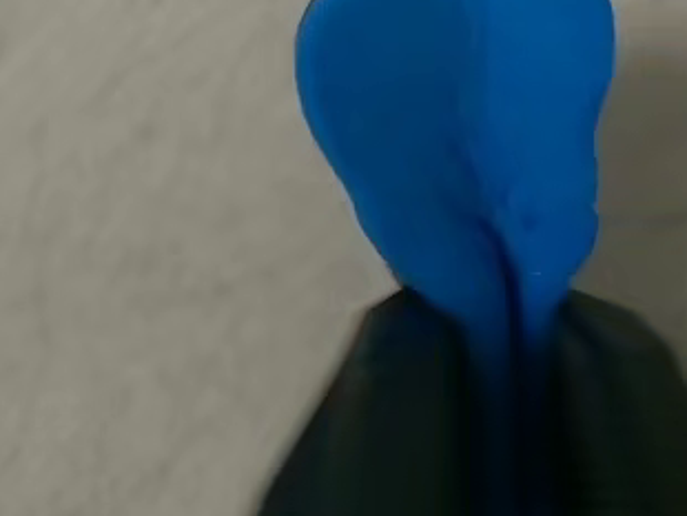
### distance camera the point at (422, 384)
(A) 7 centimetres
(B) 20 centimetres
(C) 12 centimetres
(A)

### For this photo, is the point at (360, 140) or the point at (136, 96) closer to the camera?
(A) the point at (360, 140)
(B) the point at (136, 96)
(A)

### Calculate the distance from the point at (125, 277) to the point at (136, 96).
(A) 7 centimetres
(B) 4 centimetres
(B)

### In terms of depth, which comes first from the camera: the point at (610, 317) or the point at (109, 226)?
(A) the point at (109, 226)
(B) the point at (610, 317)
(B)

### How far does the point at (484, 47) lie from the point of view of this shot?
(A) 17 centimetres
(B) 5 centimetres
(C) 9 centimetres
(C)

